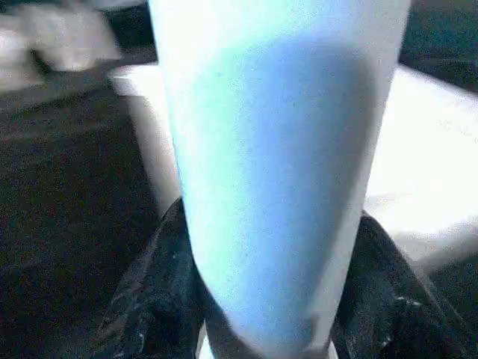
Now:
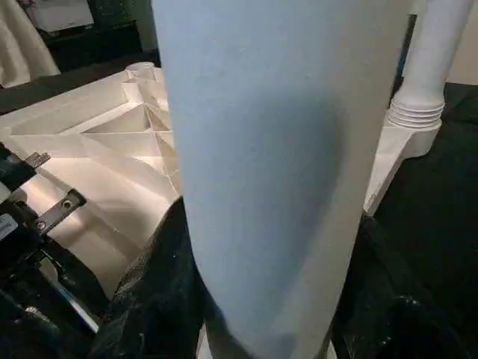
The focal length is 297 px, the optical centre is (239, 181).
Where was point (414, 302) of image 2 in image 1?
on the gripper
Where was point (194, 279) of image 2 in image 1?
on the gripper
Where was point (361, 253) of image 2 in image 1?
on the gripper
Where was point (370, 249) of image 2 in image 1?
on the gripper
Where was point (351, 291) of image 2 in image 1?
on the gripper
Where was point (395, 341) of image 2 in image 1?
on the gripper
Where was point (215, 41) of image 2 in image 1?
out of view
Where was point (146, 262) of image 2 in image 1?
on the gripper
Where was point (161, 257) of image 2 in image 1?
on the gripper
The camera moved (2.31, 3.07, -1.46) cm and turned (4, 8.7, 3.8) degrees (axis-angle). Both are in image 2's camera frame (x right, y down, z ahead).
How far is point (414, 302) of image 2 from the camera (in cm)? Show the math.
Same point in image 1: it moves with the camera, so can't triangulate
Depth by eye ≈ 5.8 cm
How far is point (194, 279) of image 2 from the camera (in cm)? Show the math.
Same point in image 1: it moves with the camera, so can't triangulate
Depth by eye ≈ 6.9 cm
